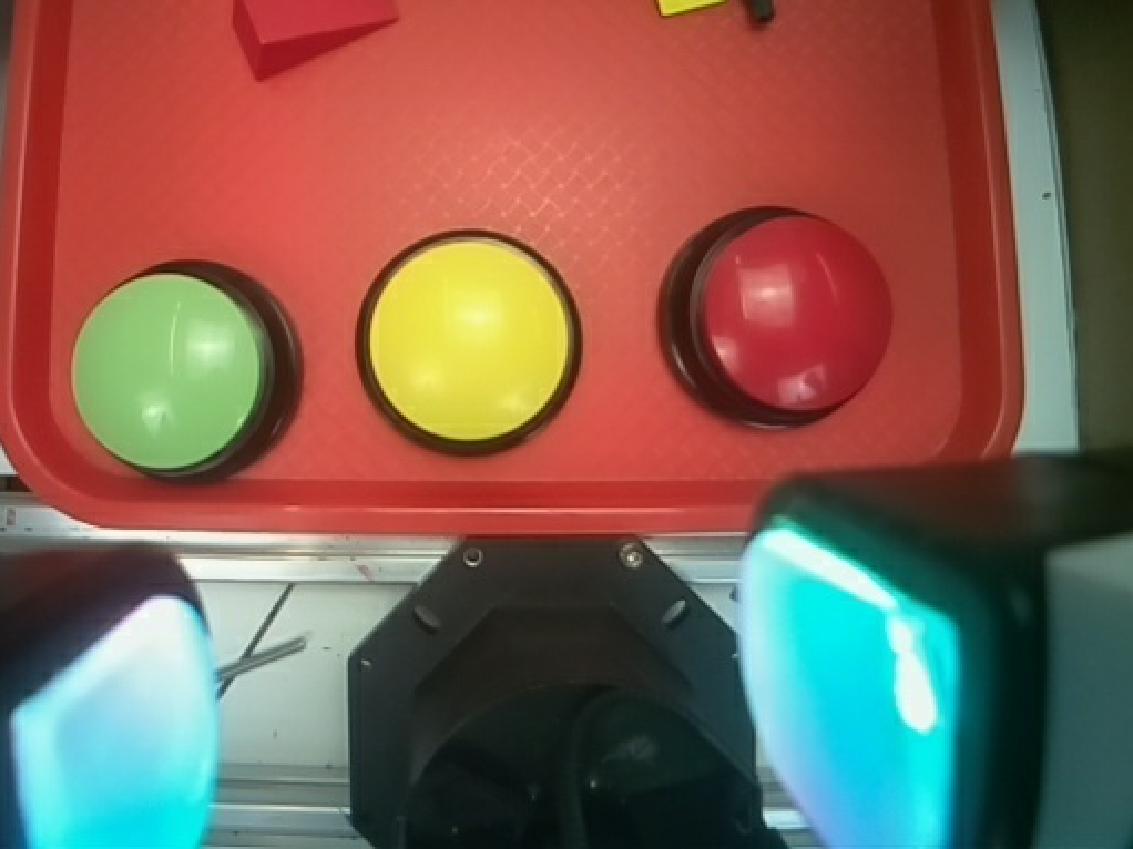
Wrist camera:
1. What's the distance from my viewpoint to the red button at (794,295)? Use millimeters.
It's 268 millimeters away.
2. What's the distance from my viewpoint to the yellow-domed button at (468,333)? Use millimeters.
It's 258 millimeters away.
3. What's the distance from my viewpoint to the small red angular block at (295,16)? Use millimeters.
It's 297 millimeters away.
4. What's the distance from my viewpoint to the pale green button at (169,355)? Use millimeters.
It's 248 millimeters away.
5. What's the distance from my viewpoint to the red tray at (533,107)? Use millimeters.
It's 308 millimeters away.
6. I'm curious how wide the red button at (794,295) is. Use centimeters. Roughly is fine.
roughly 7 centimeters
